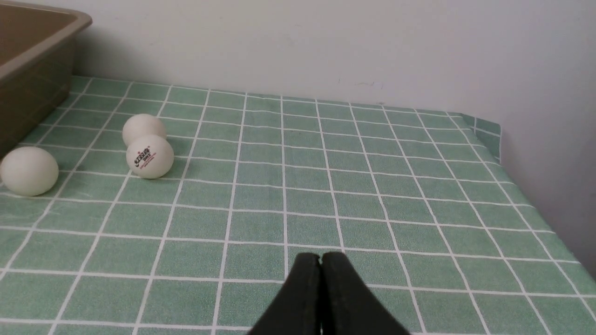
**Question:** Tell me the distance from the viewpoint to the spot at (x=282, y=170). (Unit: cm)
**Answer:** ~42.4cm.

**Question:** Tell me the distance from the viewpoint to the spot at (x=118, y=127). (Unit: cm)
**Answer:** ~45.0cm.

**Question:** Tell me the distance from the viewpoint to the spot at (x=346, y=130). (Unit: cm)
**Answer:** ~51.5cm.

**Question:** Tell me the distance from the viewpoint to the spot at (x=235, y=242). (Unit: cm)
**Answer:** ~33.3cm.

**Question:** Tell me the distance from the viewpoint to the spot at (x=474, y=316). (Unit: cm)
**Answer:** ~30.5cm.

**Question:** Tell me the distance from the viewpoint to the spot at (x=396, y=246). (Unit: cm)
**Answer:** ~35.5cm.

